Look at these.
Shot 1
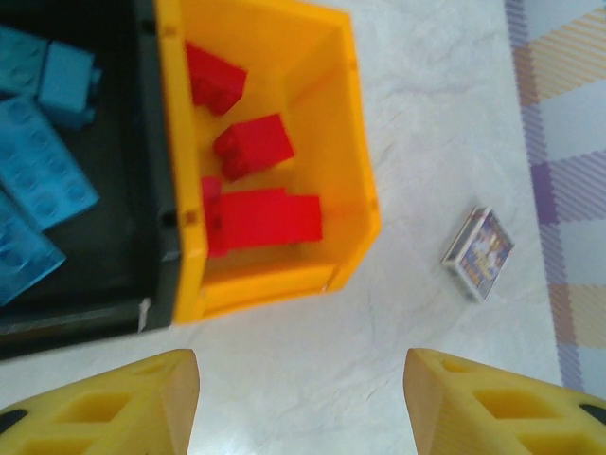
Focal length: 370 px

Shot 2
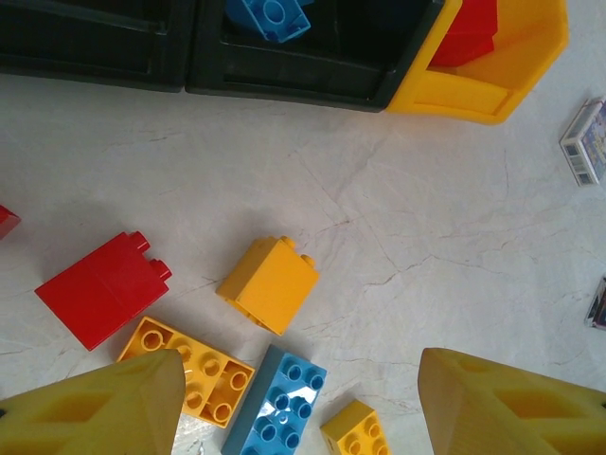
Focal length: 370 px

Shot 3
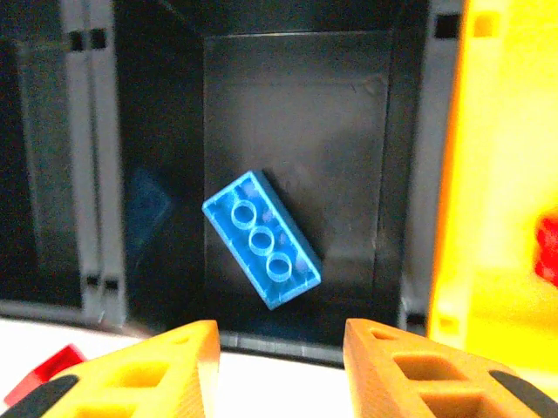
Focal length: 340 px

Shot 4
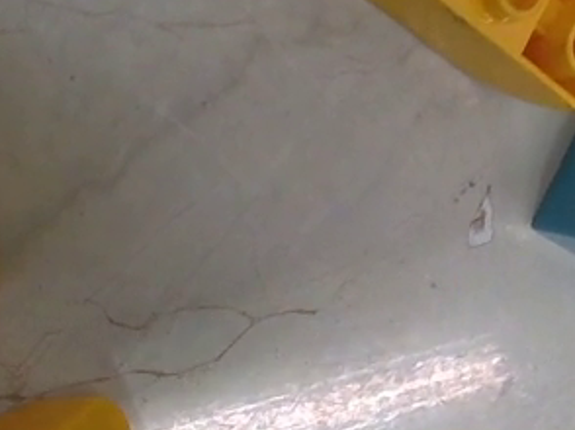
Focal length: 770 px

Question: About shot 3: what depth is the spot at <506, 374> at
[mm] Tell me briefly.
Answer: 62 mm or so.

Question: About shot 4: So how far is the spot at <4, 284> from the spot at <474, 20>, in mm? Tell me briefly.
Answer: It's about 84 mm.

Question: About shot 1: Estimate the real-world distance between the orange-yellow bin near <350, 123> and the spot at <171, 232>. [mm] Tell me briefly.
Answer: I'd say 131 mm.

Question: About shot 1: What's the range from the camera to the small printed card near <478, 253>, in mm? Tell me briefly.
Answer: Maybe 373 mm.

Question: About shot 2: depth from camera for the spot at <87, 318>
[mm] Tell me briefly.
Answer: Approximately 145 mm.

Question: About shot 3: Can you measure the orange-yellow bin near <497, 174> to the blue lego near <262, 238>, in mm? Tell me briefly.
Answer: About 120 mm, straight-line.

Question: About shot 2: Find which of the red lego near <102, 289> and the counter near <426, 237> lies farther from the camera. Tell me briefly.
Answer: I think the counter.

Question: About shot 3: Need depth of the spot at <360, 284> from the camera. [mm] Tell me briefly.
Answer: About 190 mm.

